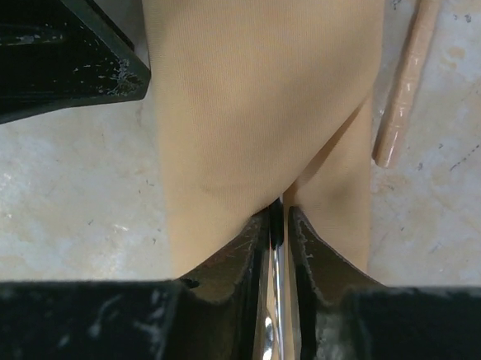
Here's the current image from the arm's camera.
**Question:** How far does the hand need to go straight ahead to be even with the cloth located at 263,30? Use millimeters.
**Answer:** 24 millimeters along the approach axis.

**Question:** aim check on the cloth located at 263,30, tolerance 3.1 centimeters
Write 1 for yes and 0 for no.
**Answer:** 0

